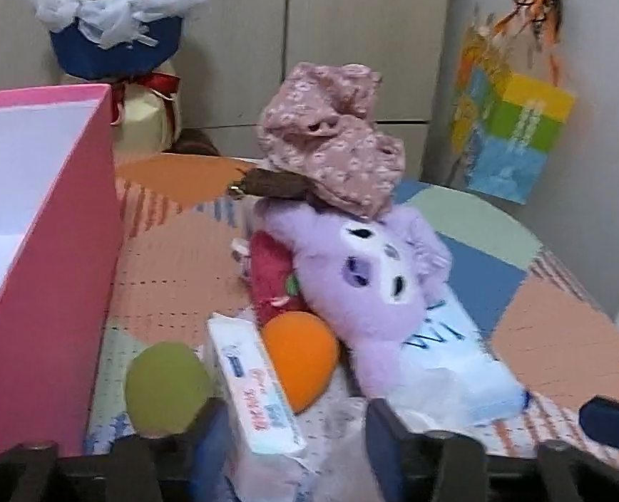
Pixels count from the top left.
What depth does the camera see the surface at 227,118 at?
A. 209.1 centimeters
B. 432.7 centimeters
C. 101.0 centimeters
C
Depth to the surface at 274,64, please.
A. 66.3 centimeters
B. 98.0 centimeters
B
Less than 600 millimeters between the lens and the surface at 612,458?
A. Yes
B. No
A
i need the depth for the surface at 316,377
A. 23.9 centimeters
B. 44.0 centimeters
A
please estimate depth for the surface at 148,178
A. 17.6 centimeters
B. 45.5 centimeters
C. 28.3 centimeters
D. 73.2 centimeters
B
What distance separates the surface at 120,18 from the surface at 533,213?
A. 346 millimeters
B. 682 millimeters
B
